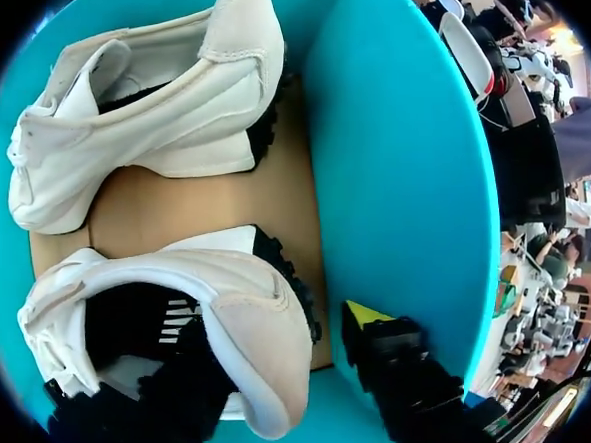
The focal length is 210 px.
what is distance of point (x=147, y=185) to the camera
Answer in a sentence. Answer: The depth of point (x=147, y=185) is 5.4 inches.
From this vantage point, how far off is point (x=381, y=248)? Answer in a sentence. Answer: The distance between the camera and point (x=381, y=248) comes out to 3.6 inches.
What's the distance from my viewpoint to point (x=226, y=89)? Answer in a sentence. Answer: Along the camera's viewing axis, point (x=226, y=89) is 2.9 inches out.
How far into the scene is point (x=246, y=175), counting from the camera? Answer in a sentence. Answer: The camera sees point (x=246, y=175) at a depth of 6.1 inches.
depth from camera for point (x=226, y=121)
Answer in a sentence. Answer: The distance between the lens and point (x=226, y=121) is 3.8 inches.
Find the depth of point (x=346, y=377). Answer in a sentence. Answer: The estimated depth of point (x=346, y=377) from the camera is 5.5 inches.
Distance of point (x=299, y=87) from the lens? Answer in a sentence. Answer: Point (x=299, y=87) lies at roughly 6.6 inches from the camera.
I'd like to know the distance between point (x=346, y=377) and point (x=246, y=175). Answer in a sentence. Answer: Point (x=346, y=377) and point (x=246, y=175) sit about 7.3 inches from each other.
